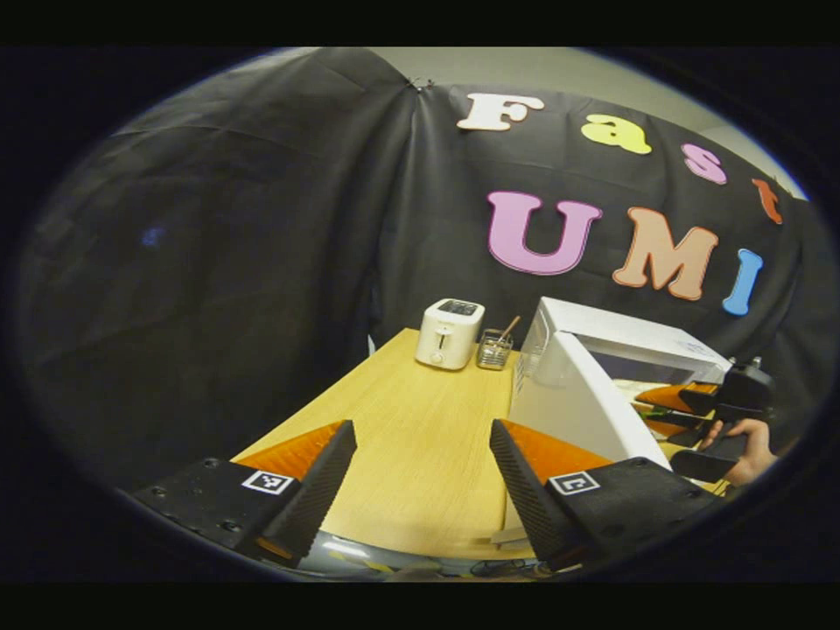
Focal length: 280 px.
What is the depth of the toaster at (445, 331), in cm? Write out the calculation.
Physical span ≈ 12.6 cm
Opposite edges: (421, 324), (474, 341)
Span in pixels = √((474 - 421)² + (341 - 324)²) = 56 px
Distance from the camera = focal length × physical span / span in pixels = 280 × 12.6 / 56 = 63.0 cm
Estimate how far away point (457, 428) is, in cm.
43.9
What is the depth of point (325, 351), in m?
0.696
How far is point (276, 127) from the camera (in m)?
0.325
